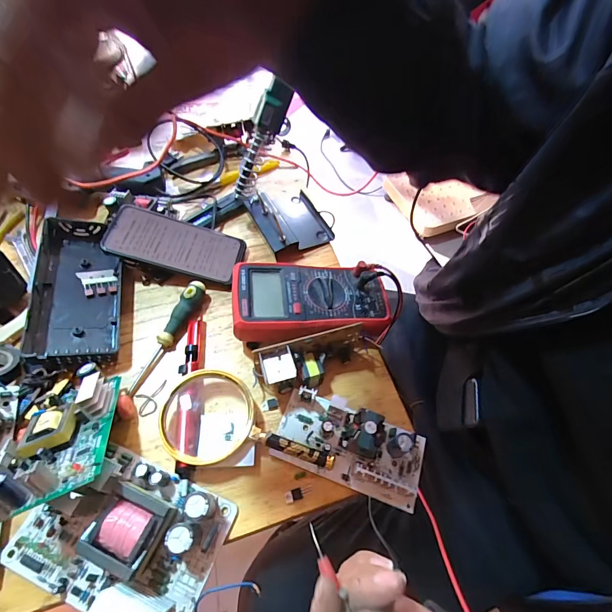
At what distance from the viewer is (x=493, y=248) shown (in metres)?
0.262

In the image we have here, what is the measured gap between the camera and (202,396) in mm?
362

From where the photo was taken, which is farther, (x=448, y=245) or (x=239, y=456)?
(x=448, y=245)

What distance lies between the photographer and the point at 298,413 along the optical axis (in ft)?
1.164

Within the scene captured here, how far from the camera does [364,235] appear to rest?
134.4 cm

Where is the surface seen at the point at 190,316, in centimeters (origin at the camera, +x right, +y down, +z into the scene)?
(-13.7, 1.3, 39.8)

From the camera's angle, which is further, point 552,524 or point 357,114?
point 552,524

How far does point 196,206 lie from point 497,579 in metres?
0.593

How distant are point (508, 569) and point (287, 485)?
256mm

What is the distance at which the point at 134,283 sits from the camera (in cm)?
42.7

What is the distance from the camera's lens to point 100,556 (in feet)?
0.825

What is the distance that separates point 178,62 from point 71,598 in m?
0.382

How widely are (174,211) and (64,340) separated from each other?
21.5 cm

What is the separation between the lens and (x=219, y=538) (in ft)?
0.976

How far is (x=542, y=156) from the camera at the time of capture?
0.209m

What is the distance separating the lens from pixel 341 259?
55.40 inches

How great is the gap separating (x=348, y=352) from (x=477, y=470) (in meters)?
0.208

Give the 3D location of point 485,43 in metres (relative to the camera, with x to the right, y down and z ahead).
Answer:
(0.126, -0.184, 0.235)

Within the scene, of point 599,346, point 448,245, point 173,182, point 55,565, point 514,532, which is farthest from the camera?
point 448,245

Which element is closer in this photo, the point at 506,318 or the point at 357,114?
the point at 357,114

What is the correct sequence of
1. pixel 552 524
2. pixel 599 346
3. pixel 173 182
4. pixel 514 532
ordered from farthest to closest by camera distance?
pixel 173 182 > pixel 514 532 > pixel 552 524 > pixel 599 346

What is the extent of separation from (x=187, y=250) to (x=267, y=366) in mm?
197

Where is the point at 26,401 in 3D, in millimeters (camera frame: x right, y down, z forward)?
(-282, 96, 339)
